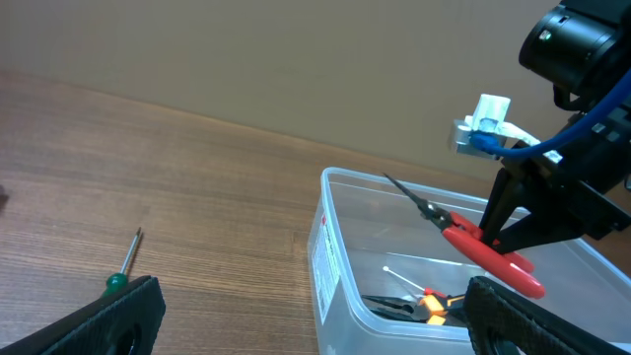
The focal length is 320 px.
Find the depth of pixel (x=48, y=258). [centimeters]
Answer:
Maybe 26.1 cm.
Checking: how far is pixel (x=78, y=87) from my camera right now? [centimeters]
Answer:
53.0 cm.
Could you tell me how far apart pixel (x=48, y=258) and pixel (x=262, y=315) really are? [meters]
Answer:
Around 0.182 m.
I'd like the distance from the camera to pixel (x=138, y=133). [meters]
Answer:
Close to 0.464 m.
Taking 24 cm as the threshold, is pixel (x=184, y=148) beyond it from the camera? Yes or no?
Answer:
Yes.
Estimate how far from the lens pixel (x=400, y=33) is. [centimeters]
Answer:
Depth: 54.2 cm.
